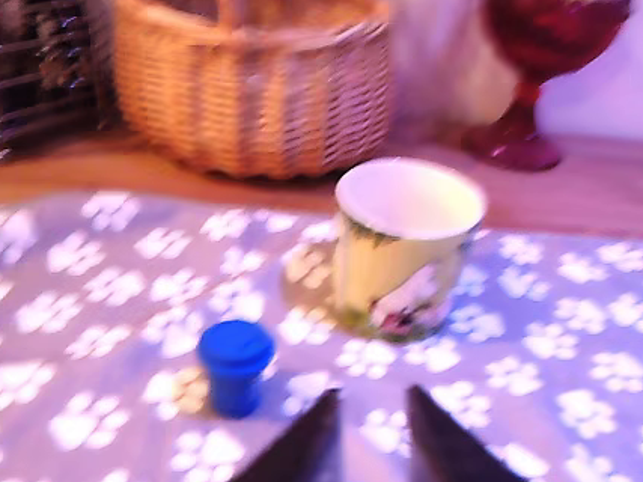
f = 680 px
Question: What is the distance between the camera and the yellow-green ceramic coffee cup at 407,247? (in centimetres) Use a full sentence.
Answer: The estimated depth of the yellow-green ceramic coffee cup at 407,247 from the camera is 34.5 cm.

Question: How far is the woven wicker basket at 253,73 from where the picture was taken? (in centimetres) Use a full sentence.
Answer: In camera coordinates, the woven wicker basket at 253,73 has a depth of 46.7 cm.

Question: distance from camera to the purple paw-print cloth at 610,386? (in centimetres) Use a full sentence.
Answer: The distance between the lens and the purple paw-print cloth at 610,386 is 37.1 cm.

